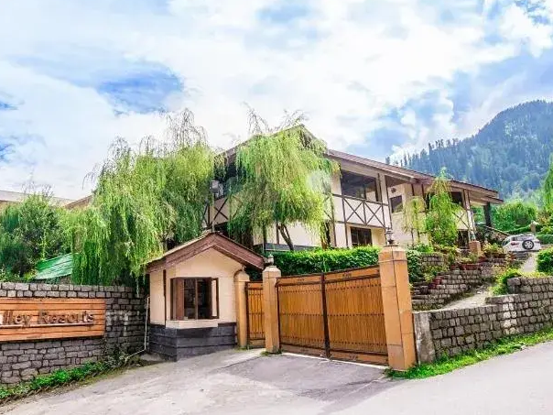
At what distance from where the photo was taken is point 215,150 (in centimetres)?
1491

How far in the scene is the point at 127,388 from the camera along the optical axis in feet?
28.9

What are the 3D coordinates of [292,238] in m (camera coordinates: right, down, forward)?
(0.52, 1.08, 16.24)

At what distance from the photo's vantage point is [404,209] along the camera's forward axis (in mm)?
21437

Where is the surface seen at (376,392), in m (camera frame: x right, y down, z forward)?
(1.38, 2.57, 6.68)

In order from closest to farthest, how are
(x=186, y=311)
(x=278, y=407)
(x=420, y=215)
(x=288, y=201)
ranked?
(x=278, y=407), (x=186, y=311), (x=288, y=201), (x=420, y=215)

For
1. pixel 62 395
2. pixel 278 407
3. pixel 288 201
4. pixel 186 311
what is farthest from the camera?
pixel 288 201

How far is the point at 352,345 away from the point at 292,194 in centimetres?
626

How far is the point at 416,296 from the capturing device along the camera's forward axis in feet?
41.8

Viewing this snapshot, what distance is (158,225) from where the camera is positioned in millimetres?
12378

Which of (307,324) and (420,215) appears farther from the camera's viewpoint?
(420,215)

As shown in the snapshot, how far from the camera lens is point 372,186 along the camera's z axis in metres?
20.6

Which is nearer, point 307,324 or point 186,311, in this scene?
point 307,324

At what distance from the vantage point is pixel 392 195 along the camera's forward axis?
77.5 ft

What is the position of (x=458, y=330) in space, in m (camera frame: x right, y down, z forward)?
(3.05, 2.08, 8.26)

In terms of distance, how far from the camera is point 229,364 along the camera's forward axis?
32.3 ft

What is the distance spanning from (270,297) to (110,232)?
13.9ft

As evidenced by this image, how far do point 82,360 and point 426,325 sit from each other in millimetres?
7571

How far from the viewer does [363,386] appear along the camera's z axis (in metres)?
7.10

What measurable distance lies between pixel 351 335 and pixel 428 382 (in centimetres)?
186

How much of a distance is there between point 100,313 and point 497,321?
28.0ft

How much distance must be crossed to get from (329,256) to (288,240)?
144 cm

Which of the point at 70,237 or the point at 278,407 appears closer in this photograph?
the point at 278,407
